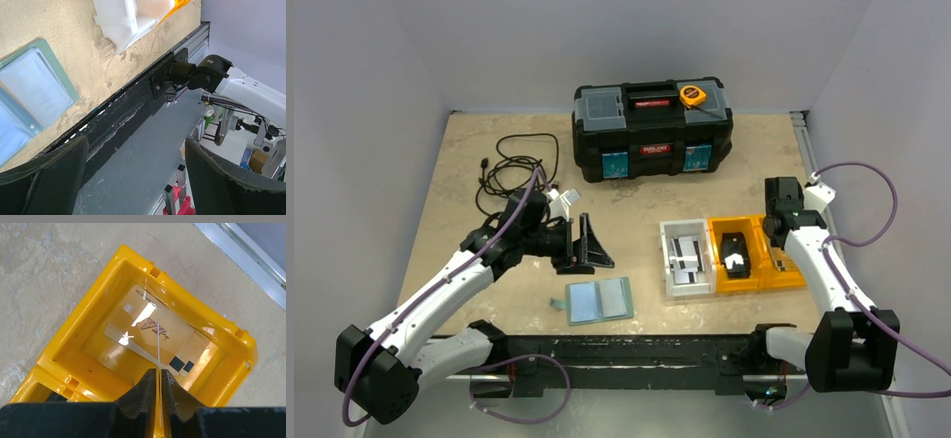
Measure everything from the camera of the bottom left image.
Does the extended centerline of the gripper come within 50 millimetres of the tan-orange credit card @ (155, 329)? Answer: Yes
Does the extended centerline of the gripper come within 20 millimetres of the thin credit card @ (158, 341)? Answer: No
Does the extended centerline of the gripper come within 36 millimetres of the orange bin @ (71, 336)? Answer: No
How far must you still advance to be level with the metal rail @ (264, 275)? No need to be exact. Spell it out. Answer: One hundred sixty-four millimetres
